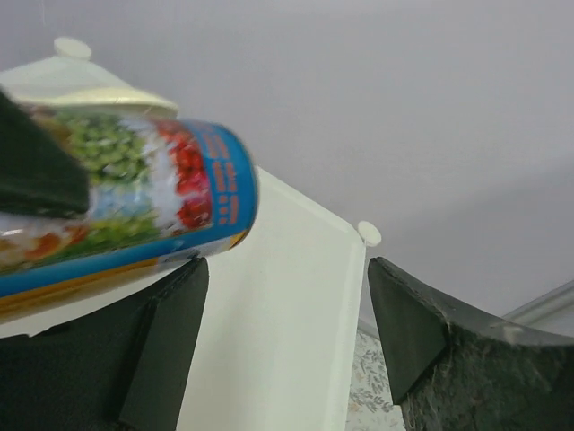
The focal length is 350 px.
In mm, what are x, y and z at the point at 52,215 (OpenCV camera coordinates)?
(-60, -1, 87)

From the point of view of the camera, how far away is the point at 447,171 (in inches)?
21.10

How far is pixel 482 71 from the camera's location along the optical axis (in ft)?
1.445

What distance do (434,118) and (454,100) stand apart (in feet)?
0.109

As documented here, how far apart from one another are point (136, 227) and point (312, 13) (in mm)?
429

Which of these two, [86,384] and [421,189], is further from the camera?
[421,189]

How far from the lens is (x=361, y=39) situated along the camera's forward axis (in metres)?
0.445

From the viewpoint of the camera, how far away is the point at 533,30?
0.404m

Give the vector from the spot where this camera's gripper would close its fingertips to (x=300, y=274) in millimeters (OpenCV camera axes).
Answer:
(10, 34, 192)

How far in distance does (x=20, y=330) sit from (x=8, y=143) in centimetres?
17.1

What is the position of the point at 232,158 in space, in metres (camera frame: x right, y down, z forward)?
(-0.022, -0.024, 0.136)

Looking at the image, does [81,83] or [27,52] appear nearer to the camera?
[81,83]

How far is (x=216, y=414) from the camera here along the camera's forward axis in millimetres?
225

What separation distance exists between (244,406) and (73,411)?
197mm

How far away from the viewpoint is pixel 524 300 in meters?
0.674

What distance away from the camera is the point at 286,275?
33.1 cm

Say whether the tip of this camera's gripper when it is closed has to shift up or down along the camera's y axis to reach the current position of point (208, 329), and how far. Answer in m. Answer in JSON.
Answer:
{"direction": "down", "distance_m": 0.063}

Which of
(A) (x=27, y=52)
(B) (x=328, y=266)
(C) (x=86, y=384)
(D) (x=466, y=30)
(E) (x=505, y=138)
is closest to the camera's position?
(C) (x=86, y=384)

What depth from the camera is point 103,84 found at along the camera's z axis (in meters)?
0.370

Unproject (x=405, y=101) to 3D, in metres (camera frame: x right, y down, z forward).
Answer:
(0.159, -0.163, 0.482)

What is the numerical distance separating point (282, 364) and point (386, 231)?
41.1cm

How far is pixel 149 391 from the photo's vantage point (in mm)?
88

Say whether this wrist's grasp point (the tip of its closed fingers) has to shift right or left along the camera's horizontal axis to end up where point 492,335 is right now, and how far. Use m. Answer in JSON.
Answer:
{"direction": "right", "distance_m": 0.039}

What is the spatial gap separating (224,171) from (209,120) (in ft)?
1.510

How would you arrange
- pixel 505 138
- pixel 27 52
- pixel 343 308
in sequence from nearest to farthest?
pixel 343 308 < pixel 505 138 < pixel 27 52

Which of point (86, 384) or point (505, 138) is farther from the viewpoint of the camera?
point (505, 138)

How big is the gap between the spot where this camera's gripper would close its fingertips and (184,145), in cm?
6.3
